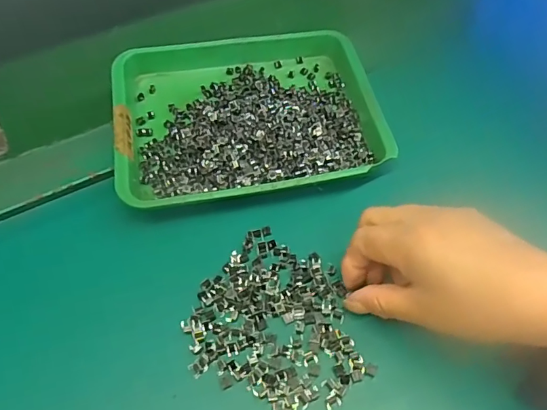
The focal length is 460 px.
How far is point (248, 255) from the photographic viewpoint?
0.331m

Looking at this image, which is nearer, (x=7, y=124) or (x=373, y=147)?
(x=373, y=147)

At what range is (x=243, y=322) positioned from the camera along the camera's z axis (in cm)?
30.0

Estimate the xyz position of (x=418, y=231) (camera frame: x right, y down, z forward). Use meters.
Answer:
(0.080, 0.015, 0.256)

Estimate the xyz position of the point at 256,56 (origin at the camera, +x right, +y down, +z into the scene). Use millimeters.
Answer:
(-16, -141, 436)

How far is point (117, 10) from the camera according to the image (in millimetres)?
528

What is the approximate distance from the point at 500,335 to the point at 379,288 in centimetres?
7.0

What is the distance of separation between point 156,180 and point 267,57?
0.167 metres

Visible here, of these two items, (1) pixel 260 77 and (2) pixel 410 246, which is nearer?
(2) pixel 410 246

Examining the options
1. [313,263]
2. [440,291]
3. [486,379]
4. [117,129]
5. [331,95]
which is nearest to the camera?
[440,291]

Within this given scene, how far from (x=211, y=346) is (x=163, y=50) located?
26.6cm

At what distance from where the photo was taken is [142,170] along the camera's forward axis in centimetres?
36.7

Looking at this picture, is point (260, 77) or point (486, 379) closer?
point (486, 379)

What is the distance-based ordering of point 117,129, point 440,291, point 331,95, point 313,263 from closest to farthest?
point 440,291 < point 313,263 < point 117,129 < point 331,95

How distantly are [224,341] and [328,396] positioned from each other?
0.234 ft

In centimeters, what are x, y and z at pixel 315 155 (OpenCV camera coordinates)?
(3.3, -4.0, 36.8)

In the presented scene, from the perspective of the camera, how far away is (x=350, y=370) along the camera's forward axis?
28.0cm

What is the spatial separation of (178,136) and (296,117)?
99 mm

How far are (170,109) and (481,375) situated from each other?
1.015 ft

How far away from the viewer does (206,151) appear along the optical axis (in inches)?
14.44

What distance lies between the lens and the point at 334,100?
412mm

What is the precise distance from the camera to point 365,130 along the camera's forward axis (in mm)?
390

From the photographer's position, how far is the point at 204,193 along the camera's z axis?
1.112 ft
